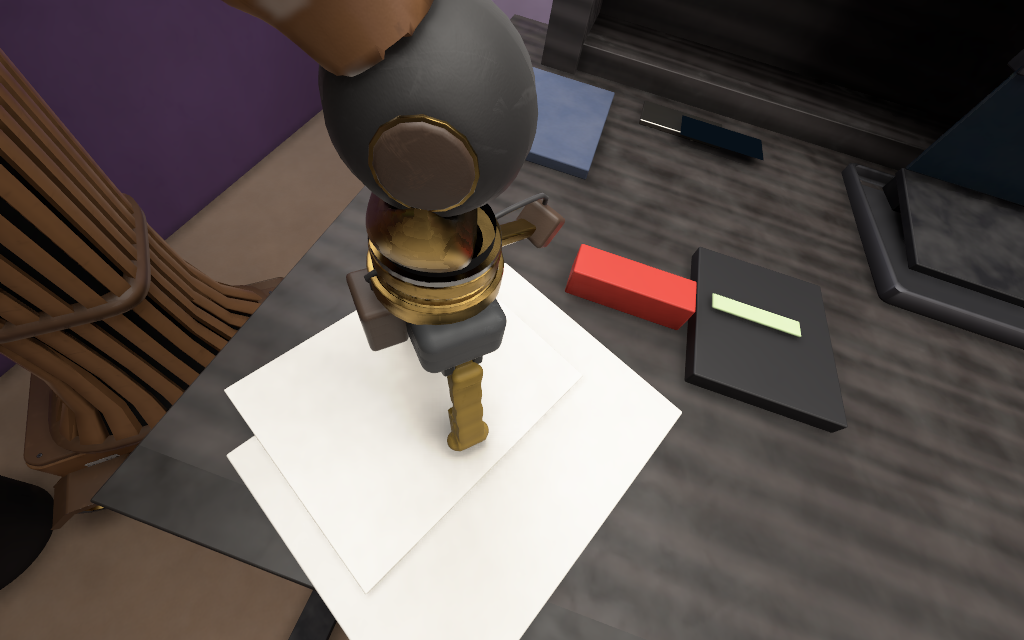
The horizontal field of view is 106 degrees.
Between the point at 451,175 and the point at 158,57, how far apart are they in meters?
1.536

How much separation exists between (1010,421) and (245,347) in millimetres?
727

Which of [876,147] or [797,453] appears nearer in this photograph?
[797,453]

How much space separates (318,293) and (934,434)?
593 millimetres

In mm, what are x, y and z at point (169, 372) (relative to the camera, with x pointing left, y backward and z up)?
(654, -736, -100)

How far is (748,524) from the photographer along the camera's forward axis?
0.296 meters

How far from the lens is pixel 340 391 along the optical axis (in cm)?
30.1

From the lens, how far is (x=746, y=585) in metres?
0.274

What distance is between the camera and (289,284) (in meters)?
0.352

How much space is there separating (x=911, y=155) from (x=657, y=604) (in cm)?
79.0

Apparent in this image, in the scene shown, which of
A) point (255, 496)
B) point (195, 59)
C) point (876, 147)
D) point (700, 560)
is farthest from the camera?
point (195, 59)

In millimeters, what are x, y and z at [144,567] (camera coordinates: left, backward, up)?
(787, -825, -530)

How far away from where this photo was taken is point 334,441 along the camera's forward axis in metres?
0.281

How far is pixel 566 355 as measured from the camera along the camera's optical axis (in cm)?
35.0

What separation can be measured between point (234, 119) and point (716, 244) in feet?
5.406

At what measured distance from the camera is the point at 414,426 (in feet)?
0.967

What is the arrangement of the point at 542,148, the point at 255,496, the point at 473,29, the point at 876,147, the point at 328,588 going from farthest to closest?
the point at 876,147 > the point at 542,148 > the point at 255,496 > the point at 328,588 > the point at 473,29

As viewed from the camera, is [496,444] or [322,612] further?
[322,612]

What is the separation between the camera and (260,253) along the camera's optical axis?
1.302 m

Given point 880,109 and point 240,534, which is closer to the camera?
point 240,534

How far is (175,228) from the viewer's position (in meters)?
1.294

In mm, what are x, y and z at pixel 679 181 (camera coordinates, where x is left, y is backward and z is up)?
(-230, -529, 190)

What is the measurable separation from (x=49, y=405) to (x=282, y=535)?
36.74 inches
